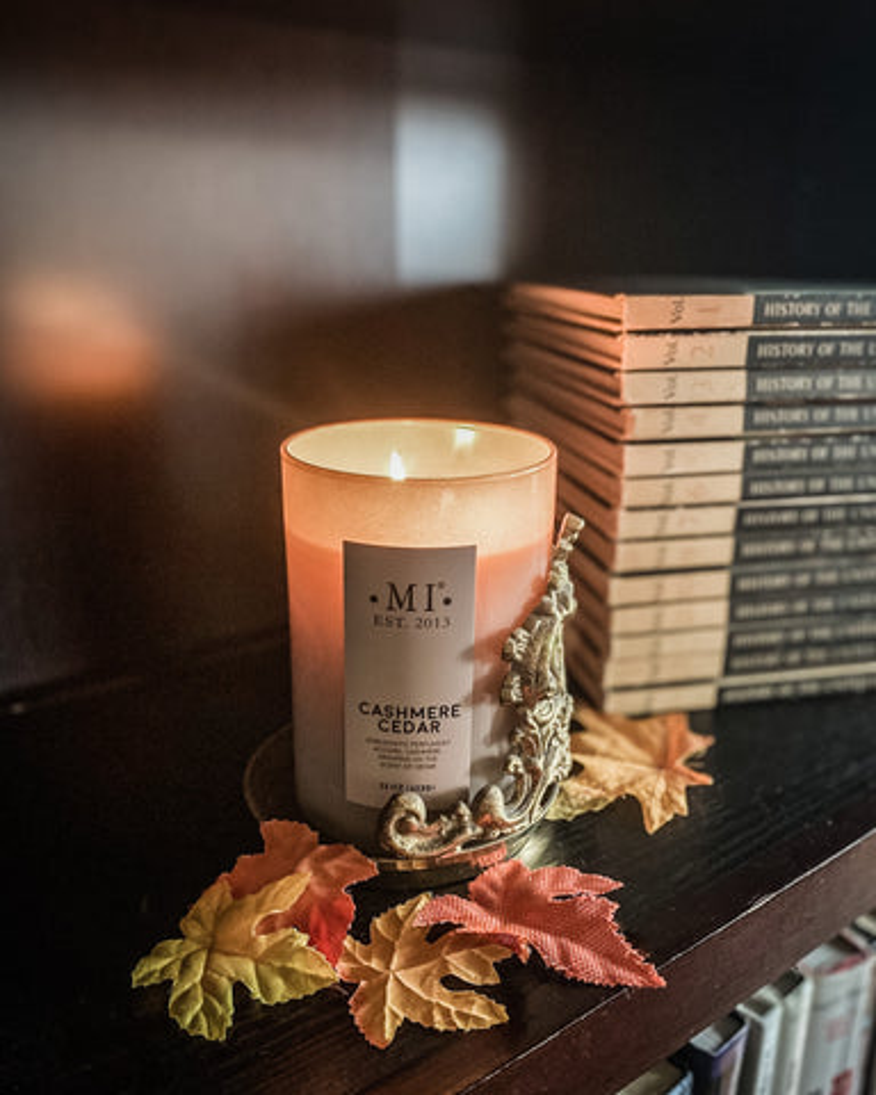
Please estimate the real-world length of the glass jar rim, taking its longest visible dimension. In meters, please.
around 0.092m
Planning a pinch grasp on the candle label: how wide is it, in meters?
around 0.039m
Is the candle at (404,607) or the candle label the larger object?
the candle
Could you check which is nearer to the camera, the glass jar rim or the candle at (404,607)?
the candle
